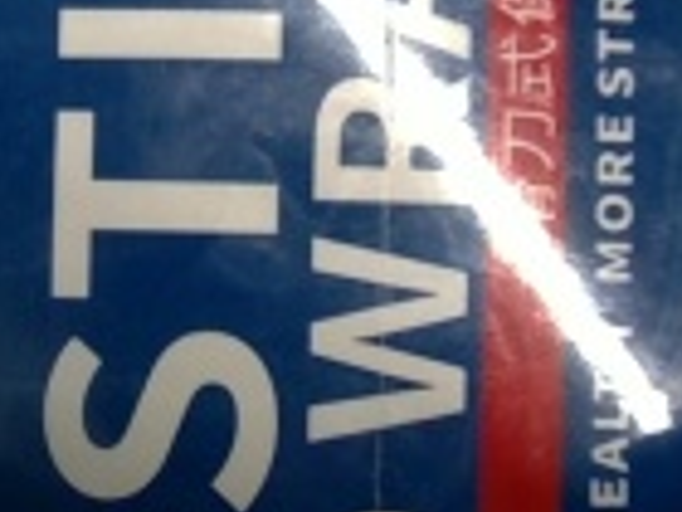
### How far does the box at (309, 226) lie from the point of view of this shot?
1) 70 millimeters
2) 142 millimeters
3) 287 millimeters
1

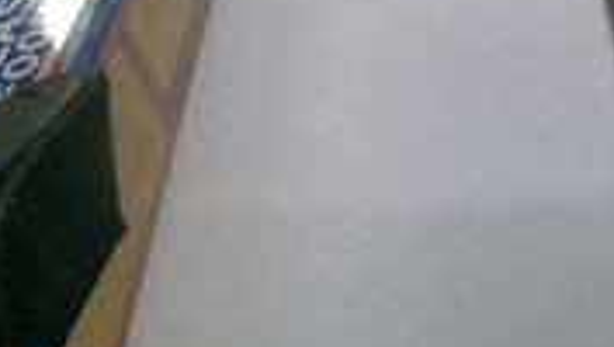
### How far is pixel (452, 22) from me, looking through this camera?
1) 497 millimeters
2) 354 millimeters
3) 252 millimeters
3

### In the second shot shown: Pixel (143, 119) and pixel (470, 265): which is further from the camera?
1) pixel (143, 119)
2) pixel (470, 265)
1

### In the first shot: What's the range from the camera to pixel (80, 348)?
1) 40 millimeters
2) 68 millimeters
2

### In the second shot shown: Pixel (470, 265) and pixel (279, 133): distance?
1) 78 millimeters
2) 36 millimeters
1

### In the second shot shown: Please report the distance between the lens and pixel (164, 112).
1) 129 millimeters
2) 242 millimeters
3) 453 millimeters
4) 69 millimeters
2

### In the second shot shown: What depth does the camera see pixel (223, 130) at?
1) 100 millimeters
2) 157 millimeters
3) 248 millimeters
3

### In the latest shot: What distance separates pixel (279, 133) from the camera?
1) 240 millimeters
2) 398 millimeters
1

